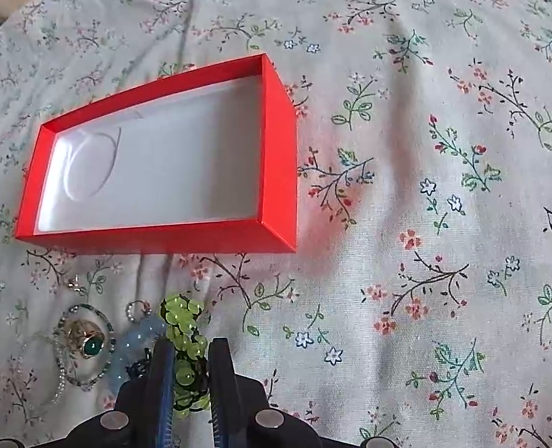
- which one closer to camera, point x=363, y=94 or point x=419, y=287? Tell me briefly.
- Comparing point x=363, y=94 with point x=419, y=287, the nearer to the camera is point x=419, y=287.
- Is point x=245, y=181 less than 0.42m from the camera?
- Yes
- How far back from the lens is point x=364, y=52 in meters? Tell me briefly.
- Point x=364, y=52 appears at a camera distance of 0.225m.
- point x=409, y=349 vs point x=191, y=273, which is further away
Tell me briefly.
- Measured from the camera, the farther of point x=409, y=349 and point x=191, y=273 is point x=191, y=273.
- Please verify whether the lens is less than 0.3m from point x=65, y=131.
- Yes
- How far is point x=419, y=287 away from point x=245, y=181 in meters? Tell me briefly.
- Taking depth into account, point x=419, y=287 and point x=245, y=181 are 0.103m apart.
